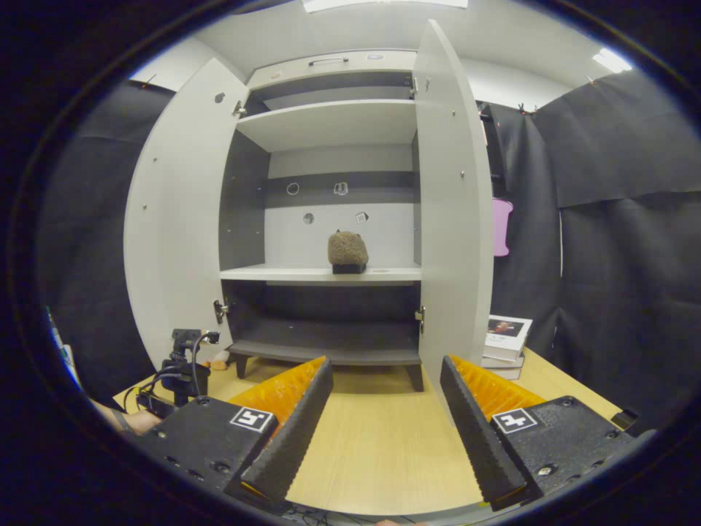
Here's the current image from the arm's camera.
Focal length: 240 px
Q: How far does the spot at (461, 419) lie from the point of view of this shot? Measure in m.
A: The depth at the spot at (461, 419) is 0.078 meters.
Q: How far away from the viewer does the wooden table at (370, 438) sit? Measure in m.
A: The wooden table at (370, 438) appears at a camera distance of 0.299 meters.
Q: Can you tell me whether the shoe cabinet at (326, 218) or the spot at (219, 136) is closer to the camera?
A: Out of the shoe cabinet at (326, 218) and the spot at (219, 136), closest to the camera is the spot at (219, 136).
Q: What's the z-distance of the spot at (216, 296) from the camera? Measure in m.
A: The distance from the camera to the spot at (216, 296) is 0.481 meters.
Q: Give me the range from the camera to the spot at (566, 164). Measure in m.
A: The spot at (566, 164) is at a depth of 0.602 meters.
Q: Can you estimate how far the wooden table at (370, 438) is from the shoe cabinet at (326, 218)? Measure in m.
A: The vector from the shoe cabinet at (326, 218) to the wooden table at (370, 438) has a length of 0.677 meters.
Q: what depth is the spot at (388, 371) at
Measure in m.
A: The spot at (388, 371) is at a depth of 0.551 meters.
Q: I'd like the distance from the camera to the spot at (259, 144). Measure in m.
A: The depth of the spot at (259, 144) is 0.619 meters.
